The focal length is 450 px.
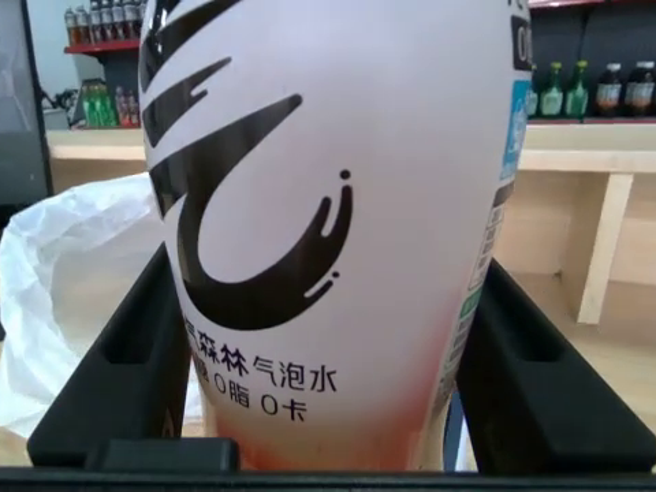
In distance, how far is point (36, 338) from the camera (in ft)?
1.26

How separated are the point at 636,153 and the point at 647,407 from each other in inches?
8.32

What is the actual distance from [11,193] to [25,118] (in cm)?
11.3

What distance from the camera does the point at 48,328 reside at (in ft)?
1.35

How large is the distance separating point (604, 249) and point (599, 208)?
0.128 feet

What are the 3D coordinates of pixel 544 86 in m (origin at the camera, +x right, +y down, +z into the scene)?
(0.807, -0.600, 1.760)

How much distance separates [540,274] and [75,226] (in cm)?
56.6

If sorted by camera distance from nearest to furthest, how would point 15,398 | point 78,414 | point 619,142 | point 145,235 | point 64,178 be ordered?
point 78,414 < point 15,398 < point 619,142 < point 145,235 < point 64,178

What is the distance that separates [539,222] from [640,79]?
1.46 metres

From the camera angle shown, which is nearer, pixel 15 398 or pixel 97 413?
pixel 97 413

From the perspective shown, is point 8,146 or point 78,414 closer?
point 78,414

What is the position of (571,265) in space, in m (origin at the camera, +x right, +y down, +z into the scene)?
(0.268, 0.022, 0.523)

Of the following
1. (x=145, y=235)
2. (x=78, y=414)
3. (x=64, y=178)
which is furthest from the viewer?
(x=64, y=178)

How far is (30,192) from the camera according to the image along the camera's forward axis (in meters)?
0.61

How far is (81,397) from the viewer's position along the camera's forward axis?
6.8 centimetres

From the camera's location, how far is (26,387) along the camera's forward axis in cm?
34.9

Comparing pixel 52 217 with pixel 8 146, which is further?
pixel 8 146

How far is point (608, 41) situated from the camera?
176.6 cm

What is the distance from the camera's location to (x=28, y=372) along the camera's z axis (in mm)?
354

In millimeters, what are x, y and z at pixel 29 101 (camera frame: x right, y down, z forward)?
(-426, -206, 592)

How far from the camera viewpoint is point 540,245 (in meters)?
0.57

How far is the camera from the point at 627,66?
5.812ft

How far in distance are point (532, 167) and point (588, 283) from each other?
131 millimetres
